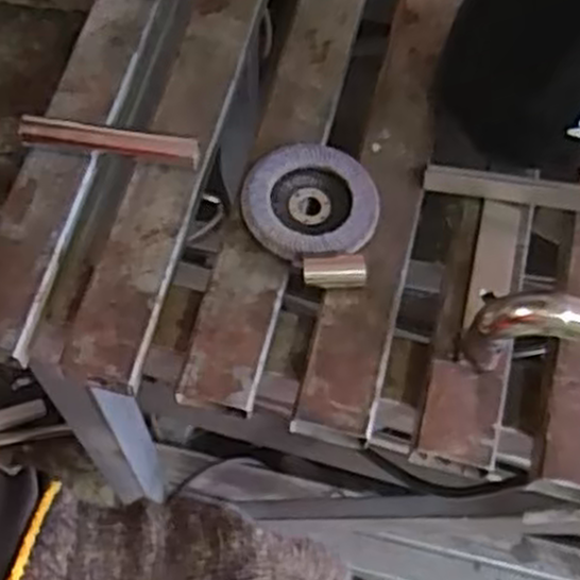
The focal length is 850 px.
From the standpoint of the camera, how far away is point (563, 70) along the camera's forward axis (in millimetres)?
528

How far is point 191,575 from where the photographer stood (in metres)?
0.342

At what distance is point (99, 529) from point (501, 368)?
282mm

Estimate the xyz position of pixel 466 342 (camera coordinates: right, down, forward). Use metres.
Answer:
(0.108, 0.033, 0.525)

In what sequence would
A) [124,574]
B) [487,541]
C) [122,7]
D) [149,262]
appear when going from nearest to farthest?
[124,574] → [149,262] → [122,7] → [487,541]

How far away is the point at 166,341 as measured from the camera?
0.564 m

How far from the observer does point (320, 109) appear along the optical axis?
614 millimetres

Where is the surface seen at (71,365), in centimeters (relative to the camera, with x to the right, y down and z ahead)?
(-13.8, 4.8, 52.5)

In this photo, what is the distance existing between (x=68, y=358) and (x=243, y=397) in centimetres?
11.3

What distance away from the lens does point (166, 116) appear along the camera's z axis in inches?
23.81

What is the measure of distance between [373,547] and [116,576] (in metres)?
0.824

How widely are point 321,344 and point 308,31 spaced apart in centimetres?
25.0

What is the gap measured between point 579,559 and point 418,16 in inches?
29.44

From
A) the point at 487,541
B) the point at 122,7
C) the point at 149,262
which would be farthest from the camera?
the point at 487,541

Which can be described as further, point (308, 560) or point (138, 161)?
point (138, 161)

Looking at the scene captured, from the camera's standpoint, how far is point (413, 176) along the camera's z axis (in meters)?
0.596

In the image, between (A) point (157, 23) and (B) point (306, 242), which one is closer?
(B) point (306, 242)

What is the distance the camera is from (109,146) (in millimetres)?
582

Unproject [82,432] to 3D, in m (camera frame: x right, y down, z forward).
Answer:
(-0.187, 0.129, 0.748)

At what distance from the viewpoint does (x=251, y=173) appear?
0.584m

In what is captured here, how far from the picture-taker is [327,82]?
0.620m

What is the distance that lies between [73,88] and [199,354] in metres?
0.228

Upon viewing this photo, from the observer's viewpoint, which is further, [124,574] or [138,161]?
[138,161]
